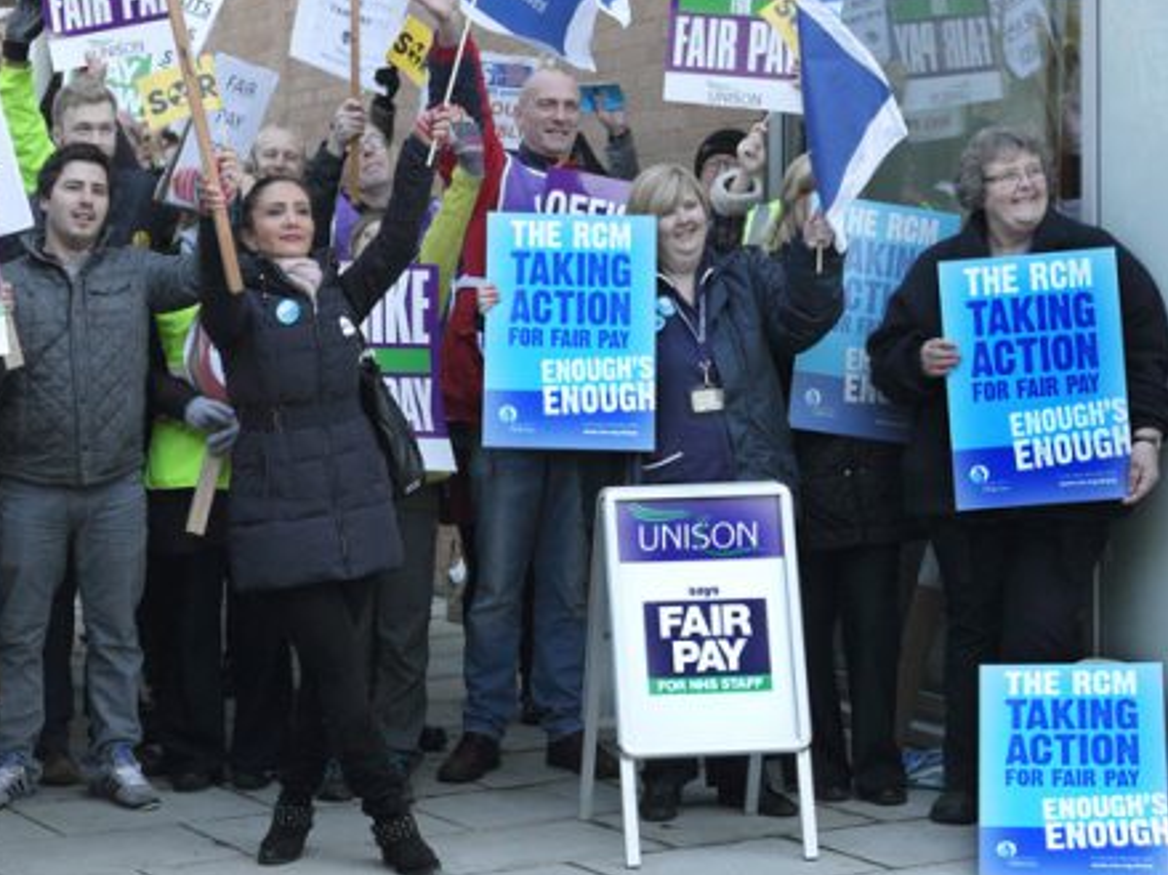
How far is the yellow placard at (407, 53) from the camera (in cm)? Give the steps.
Edge pixels: (428, 22), (401, 77)
Real size ≈ 23.8 cm
Size in the image = sqrt((428 - 401)^2 + (77 - 22)^2) = 61 px
Focal length ≈ 2680 px
Distance = focal length * real size / size in the image = 2680 * 23.8 / 61 = 1045.6 cm
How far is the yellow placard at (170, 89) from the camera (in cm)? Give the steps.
Edge pixels: (138, 112), (220, 83)
Real size ≈ 33.4 cm
Size in the image = sqrt((220 - 138)^2 + (112 - 83)^2) = 87 px
Distance = focal length * real size / size in the image = 2680 * 33.4 / 87 = 1028.9 cm
